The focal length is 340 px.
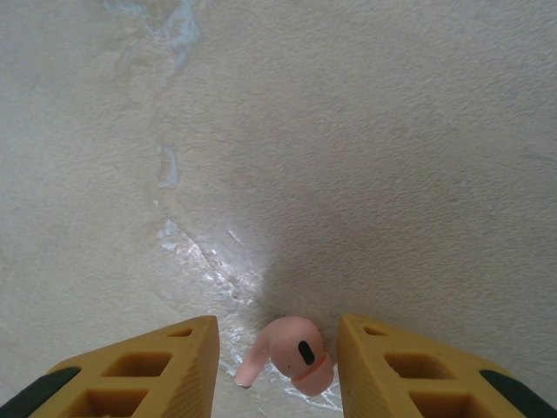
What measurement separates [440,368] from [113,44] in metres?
0.132

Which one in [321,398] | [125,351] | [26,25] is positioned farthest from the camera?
[26,25]

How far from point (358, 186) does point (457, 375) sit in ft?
0.158

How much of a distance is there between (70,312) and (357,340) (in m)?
0.120

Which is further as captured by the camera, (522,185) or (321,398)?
(321,398)

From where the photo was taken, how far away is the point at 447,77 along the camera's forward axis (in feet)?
0.267

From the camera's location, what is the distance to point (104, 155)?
0.400ft

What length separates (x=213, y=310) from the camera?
113 mm

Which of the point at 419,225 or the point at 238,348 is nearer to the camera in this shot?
the point at 419,225

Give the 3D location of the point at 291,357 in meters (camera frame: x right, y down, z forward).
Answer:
(0.004, 0.039, 0.088)

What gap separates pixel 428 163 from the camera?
3.35 inches

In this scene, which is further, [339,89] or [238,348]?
[238,348]

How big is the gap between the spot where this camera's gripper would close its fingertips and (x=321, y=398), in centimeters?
2.9

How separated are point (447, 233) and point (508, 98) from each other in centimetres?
3.4

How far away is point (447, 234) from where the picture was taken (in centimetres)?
8.5

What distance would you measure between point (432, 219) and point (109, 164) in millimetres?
107

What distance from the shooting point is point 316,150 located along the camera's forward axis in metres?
0.095

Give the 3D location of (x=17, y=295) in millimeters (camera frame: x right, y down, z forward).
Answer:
(-114, 39, 150)

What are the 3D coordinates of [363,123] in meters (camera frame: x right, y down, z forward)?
(0.023, -0.022, 0.089)

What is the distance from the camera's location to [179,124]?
0.109 meters

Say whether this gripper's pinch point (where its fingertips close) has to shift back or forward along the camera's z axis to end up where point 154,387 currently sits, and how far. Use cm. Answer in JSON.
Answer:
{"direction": "back", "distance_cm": 3.5}

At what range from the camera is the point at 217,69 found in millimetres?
102

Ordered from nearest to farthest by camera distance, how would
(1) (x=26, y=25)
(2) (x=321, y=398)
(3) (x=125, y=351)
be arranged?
(3) (x=125, y=351) < (2) (x=321, y=398) < (1) (x=26, y=25)

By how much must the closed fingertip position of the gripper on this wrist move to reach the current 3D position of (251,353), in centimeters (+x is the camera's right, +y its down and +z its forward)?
(-0.8, 1.1, 1.0)

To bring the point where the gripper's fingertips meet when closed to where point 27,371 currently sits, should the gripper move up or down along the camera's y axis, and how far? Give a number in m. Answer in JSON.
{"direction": "down", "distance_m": 0.040}

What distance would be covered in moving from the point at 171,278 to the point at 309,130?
0.225 ft

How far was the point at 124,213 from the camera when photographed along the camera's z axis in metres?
0.122
